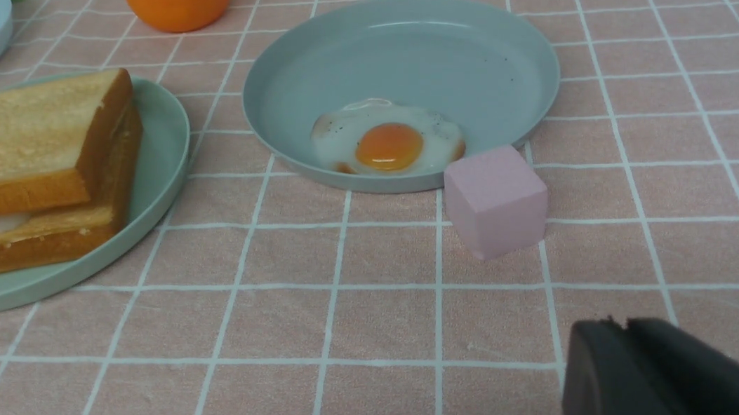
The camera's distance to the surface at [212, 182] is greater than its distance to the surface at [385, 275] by 6.1 cm.
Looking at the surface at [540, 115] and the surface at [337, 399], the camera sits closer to the surface at [337, 399].
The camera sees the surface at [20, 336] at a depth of 29.0 cm.
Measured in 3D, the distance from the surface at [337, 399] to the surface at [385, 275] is 6.5 cm.
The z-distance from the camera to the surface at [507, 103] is 37.4 cm.
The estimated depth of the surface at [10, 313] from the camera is 30.2 cm.
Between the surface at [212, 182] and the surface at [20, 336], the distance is 12.1 cm.
